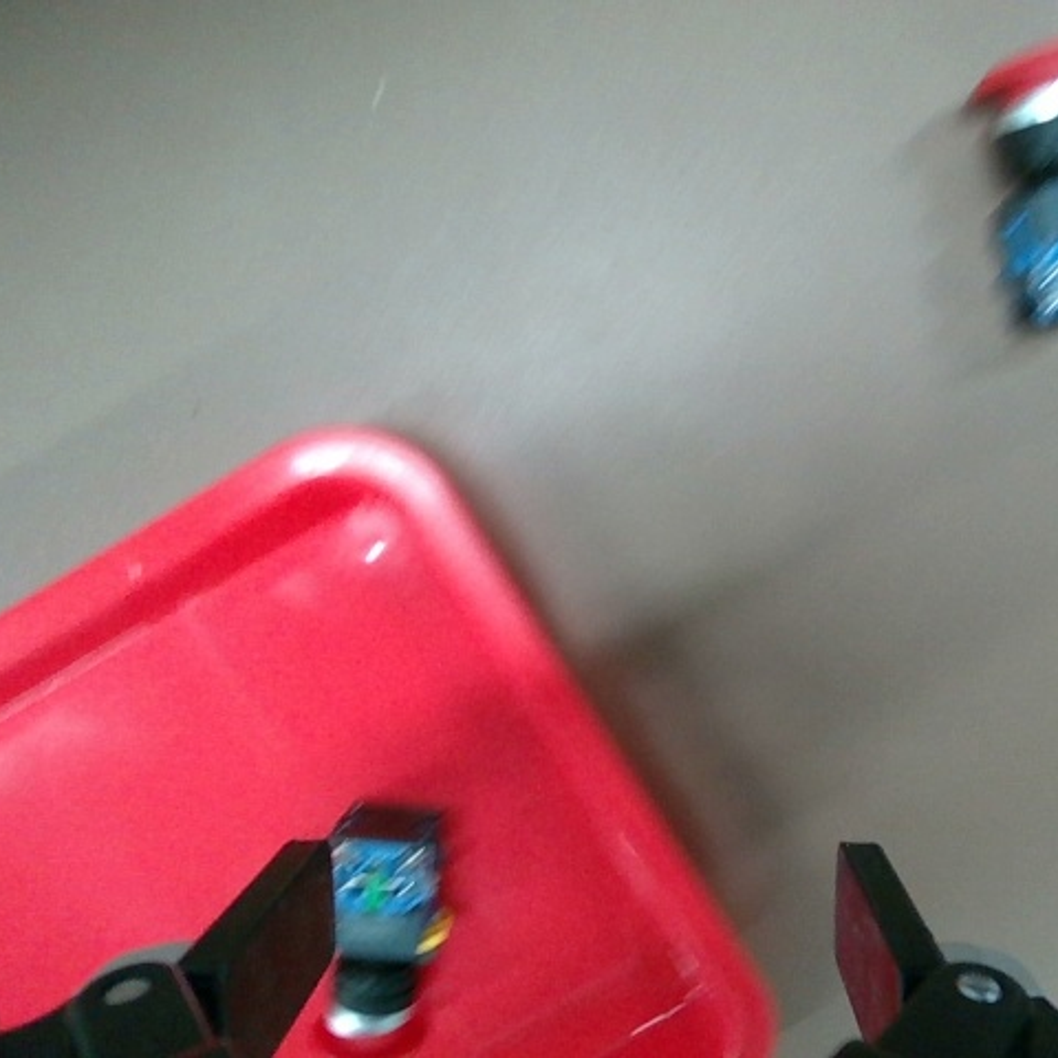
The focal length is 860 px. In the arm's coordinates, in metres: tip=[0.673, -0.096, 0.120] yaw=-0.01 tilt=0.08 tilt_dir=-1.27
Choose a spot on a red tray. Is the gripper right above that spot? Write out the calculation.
Red tray: at (150, 686)
Going straight down, the gripper lands at: (602, 650)
Gap right in the picture ≈ -0.156 m
Gap up in the picture ≈ -0.008 m
Picture right, in the arm's axes = (cos(yaw), sin(yaw)) = (cos(-0.01), sin(-0.01)) = (1.000, -0.010)
Picture up, in the arm's axes = (-sin(yaw), cos(yaw)) = (0.010, 1.000)
Move = gap right × picture right + gap up × picture up = -0.156 × (1.000, -0.010) + (-0.008) × (0.010, 1.000) = (-0.156, -0.006) m
Target = tip + move = (0.673, -0.096) + (-0.156, -0.006) = (0.517, -0.102) m
Distance to move = √((-0.156)² + (-0.006)²) = 0.156 m
Lined up (within 0.02 m)? 0.156 ≥ 0.02, so no
